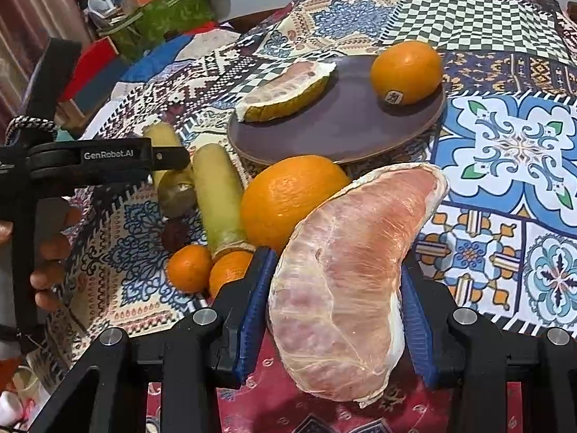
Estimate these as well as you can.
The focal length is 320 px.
Q1. Which direction should the orange seen at column 295, row 186 be pushed, away from the camera or toward the camera, so it ends up the same distance from the lens as the peeled pomelo wedge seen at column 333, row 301?
A. away from the camera
B. toward the camera
A1. B

Q2. A puck slides from the patchwork cloth seen at column 553, row 226 horizontally toward the left border of the image. Will it go over the image's central vertical line?
A. yes
B. no
A2. A

Q3. Does the peeled pomelo wedge fall short of being as close to the camera as the orange seen at column 295, row 186?
A. yes
B. no
A3. B

